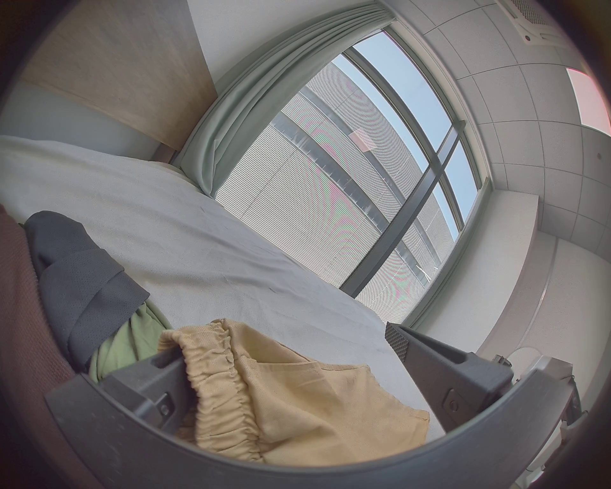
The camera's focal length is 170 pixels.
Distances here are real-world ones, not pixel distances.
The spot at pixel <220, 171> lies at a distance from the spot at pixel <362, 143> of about 106.4 cm.
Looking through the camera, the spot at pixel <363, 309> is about 122.2 cm away.
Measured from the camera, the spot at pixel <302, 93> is 89.9 cm away.
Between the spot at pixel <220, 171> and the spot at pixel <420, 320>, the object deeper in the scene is the spot at pixel <420, 320>.
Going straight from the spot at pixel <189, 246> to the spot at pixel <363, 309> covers 127.0 cm.
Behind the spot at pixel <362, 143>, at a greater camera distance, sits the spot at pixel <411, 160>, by 18.4 cm.
